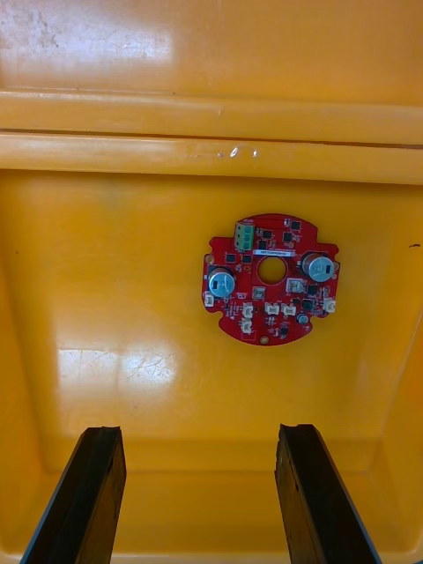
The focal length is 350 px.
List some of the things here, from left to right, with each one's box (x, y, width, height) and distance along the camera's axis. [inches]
- yellow plastic bin: [0, 0, 423, 564]; 5.7 in
- red circuit board: [202, 214, 138, 132]; 9.3 in

